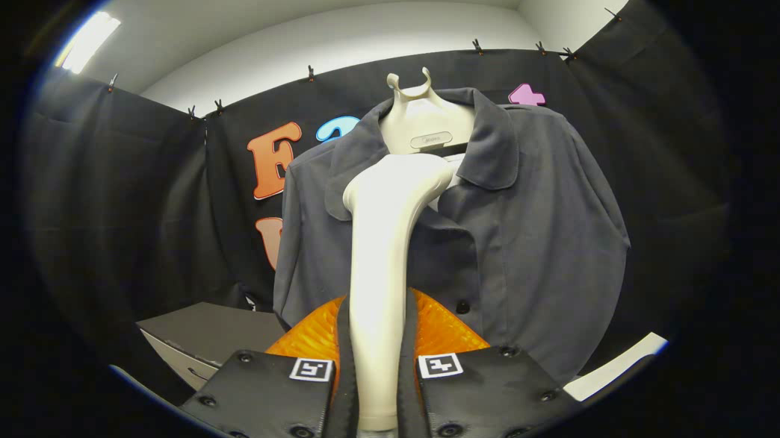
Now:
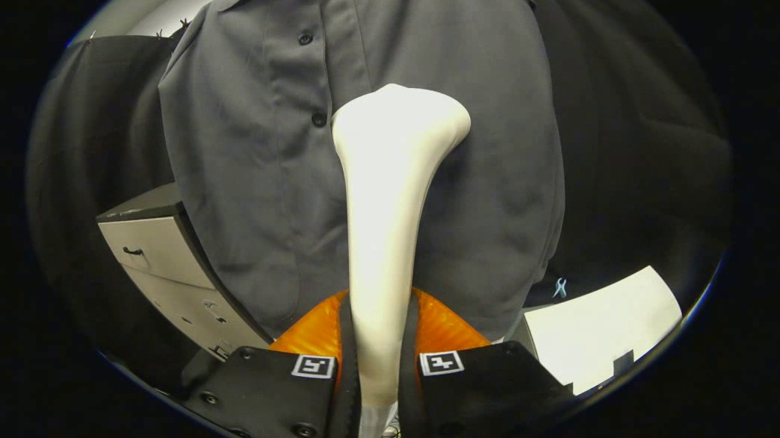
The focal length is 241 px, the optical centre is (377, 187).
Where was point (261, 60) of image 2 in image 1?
hidden
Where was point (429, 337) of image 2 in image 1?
on the gripper
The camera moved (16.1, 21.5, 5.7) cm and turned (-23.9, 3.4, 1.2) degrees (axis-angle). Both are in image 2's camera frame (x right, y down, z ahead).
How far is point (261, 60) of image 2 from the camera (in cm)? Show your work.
Same point in image 1: hidden, so can't triangulate
Depth ≈ 20.5 cm
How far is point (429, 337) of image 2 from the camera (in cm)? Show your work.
Same point in image 1: it moves with the camera, so can't triangulate
Depth ≈ 8.3 cm
